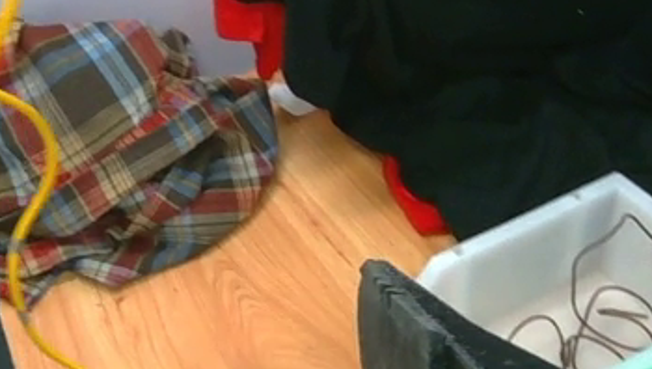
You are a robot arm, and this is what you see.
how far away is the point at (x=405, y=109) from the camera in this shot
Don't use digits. sixty-seven centimetres
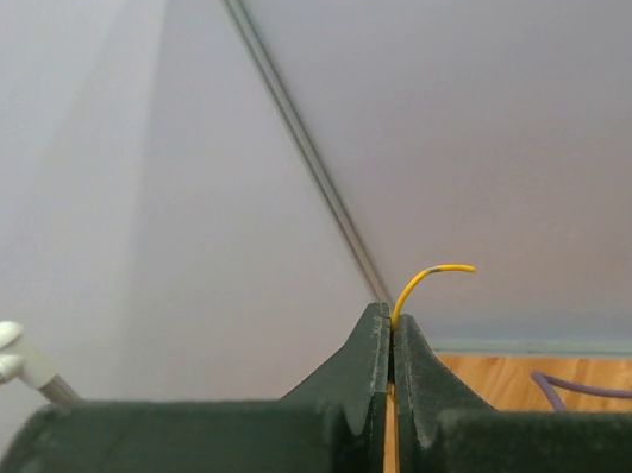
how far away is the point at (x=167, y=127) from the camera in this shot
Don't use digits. eighty-three centimetres
